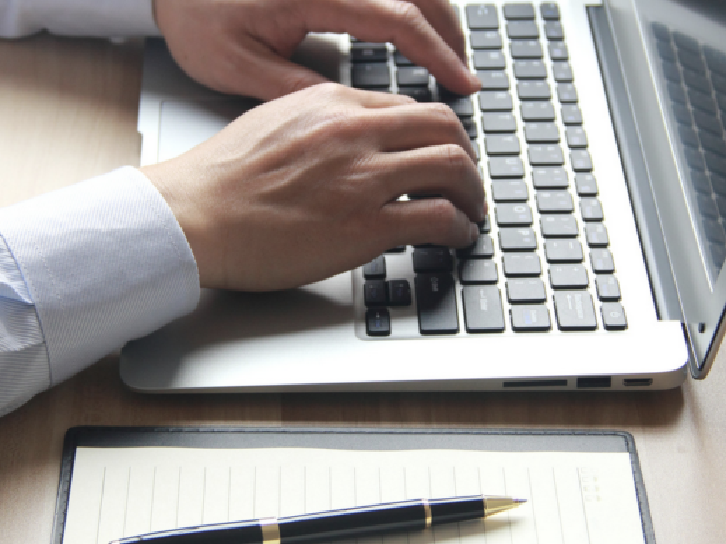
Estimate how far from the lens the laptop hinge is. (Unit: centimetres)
approximately 61.3 cm

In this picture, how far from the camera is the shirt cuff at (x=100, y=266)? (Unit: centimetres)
approximately 53.0 cm

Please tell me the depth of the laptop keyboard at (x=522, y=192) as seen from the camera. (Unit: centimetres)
approximately 59.5 cm

